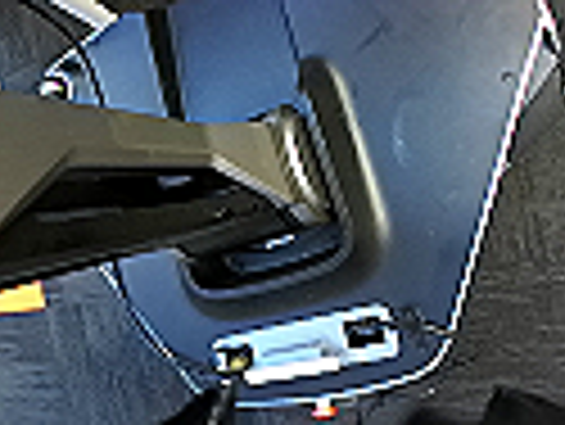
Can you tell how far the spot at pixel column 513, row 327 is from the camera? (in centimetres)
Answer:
64.7
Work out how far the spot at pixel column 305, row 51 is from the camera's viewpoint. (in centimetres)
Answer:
44.9
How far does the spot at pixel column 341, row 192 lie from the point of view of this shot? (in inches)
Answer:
16.2
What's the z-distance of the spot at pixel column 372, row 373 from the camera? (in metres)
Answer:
0.418
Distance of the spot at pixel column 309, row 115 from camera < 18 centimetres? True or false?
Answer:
false
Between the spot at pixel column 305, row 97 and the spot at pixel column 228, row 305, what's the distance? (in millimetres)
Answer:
263
